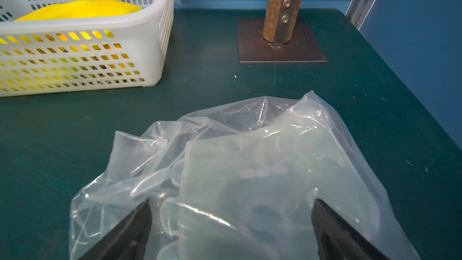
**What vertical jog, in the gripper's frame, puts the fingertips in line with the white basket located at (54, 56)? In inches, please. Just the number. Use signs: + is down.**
-2

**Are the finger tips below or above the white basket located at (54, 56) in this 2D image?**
below

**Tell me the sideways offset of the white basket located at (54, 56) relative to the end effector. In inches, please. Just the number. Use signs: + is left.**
8

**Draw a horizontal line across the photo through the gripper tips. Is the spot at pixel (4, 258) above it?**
no

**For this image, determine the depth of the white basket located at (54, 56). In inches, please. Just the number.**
8

